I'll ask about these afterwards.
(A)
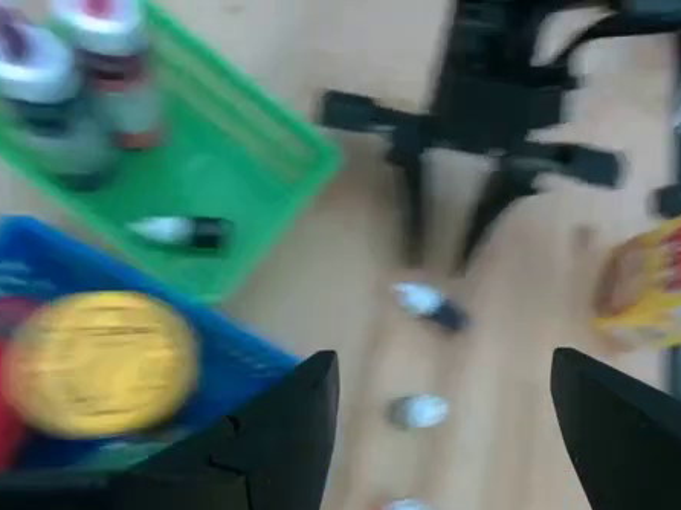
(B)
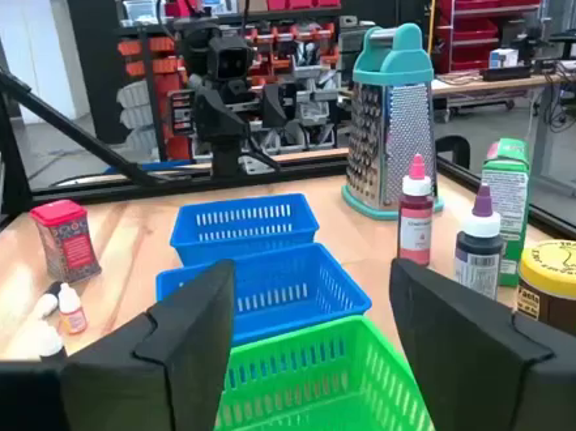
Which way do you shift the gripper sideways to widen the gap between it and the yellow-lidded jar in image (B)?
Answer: left
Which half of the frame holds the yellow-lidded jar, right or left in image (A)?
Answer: left
